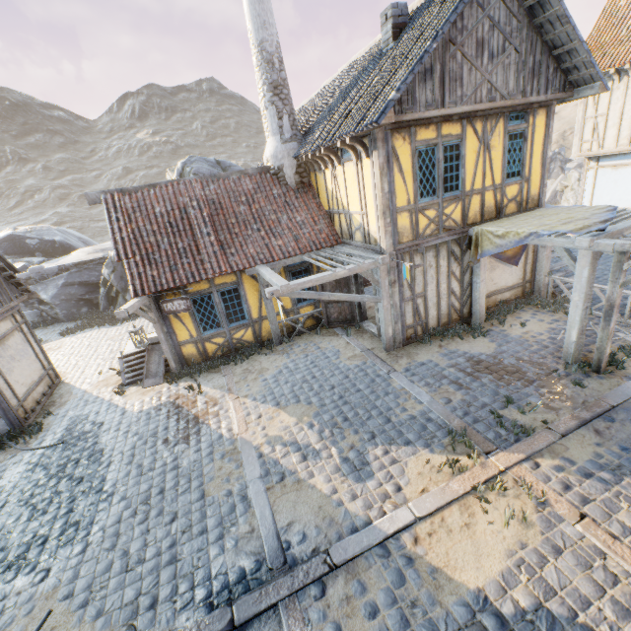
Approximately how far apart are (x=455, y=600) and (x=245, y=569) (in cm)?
286

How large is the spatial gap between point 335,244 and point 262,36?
682 centimetres

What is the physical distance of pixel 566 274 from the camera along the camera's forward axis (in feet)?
40.7

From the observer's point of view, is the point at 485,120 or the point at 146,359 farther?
the point at 146,359

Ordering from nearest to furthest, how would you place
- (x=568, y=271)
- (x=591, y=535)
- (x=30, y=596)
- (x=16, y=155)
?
1. (x=591, y=535)
2. (x=30, y=596)
3. (x=568, y=271)
4. (x=16, y=155)

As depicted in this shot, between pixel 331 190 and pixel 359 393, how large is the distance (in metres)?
6.46

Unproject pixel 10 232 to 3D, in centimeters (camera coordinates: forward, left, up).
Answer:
(2547, 2463, 673)

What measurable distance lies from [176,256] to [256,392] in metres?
4.77

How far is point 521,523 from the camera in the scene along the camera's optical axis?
4594 millimetres

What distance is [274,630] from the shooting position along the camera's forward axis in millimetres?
3982

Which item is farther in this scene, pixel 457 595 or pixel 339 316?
pixel 339 316

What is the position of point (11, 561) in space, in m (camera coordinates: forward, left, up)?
(5.41, 5.22, -4.22)

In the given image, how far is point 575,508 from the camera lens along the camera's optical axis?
15.2 feet

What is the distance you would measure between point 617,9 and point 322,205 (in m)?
14.6

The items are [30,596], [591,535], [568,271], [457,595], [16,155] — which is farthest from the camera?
[16,155]

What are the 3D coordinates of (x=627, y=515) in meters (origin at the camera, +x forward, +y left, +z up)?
(4.45, -4.40, -2.82)

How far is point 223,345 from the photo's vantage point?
10656 mm

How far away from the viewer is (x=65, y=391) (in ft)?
35.0

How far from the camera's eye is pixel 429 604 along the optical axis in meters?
3.93

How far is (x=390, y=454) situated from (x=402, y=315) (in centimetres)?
422

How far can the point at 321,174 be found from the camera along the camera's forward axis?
34.8ft

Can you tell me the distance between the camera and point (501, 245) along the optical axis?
26.8 ft

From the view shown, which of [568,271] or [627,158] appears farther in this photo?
[627,158]
